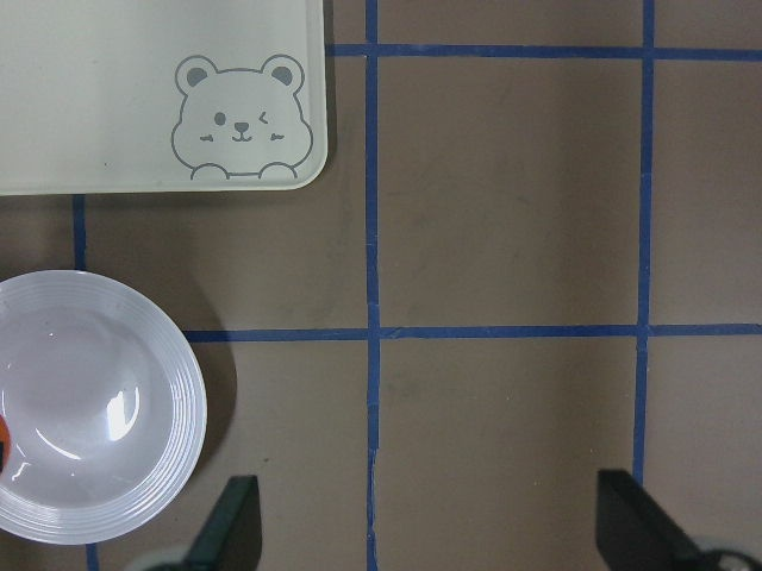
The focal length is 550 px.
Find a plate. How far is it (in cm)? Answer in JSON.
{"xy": [104, 397], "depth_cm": 46.7}
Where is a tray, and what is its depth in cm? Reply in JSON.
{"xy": [133, 95], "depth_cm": 45.3}
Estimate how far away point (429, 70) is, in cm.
46.5
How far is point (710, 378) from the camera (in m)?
0.496
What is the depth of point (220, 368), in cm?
47.5
